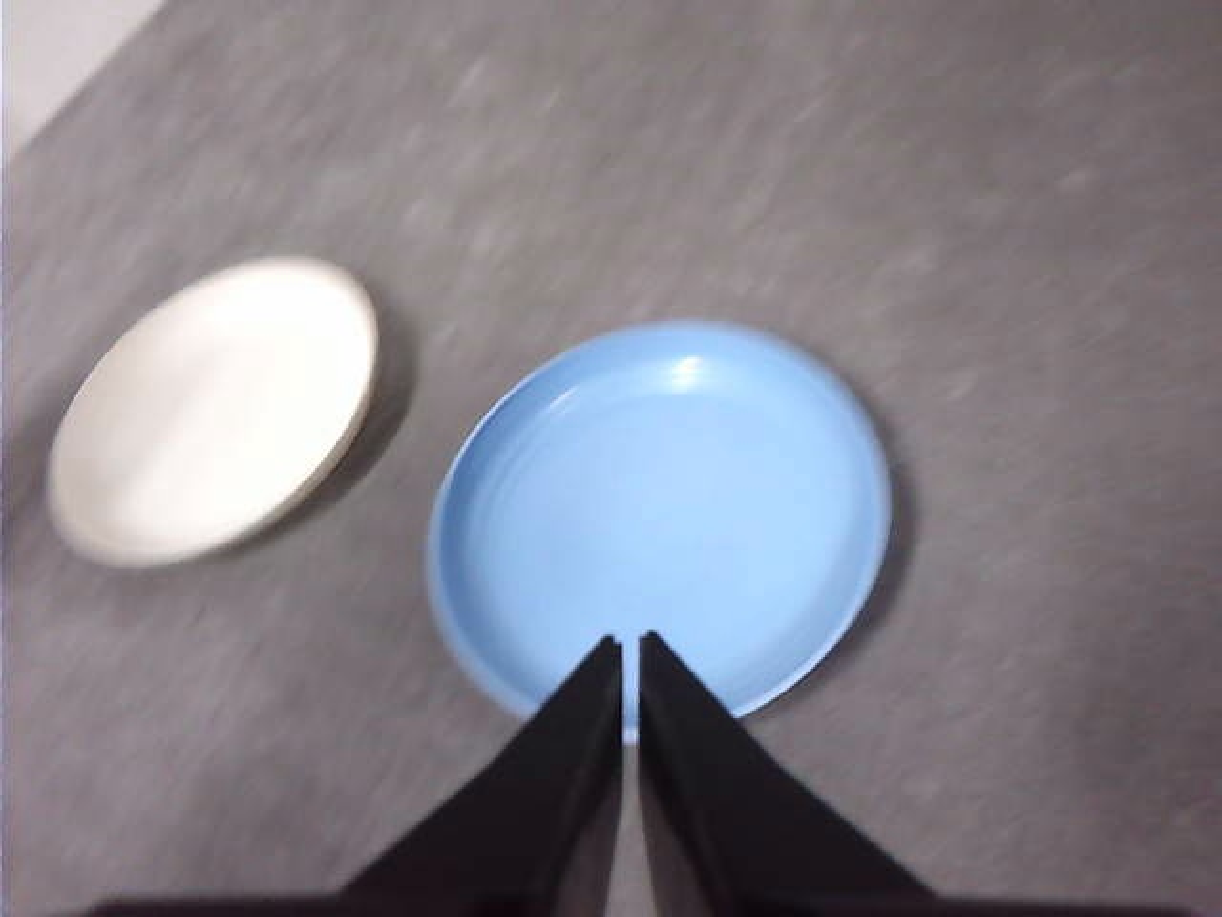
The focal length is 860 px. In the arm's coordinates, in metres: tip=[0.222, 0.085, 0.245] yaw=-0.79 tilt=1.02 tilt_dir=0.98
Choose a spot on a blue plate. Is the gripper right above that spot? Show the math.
Blue plate: at (676, 482)
Going straight down, the gripper lands at: (829, 904)
Gap right in the picture ≈ -0.044 m
Gap up in the picture ≈ 0.172 m
Picture right, in the arm's axes = (cos(yaw), sin(yaw)) = (cos(-0.79), sin(-0.79)) = (0.704, -0.710)
Picture up, in the arm's axes = (-sin(yaw), cos(yaw)) = (0.710, 0.704)
Move = gap right × picture right + gap up × picture up = -0.044 × (0.704, -0.710) + 0.172 × (0.710, 0.704) = (0.091, 0.152) m
Target = tip + move = (0.222, 0.085) + (0.091, 0.152) = (0.313, 0.237) m
Length of the move = √(0.091² + 0.152²) = 0.177 m
Lined up (within 0.02 m)? 0.177 ≥ 0.02, so no
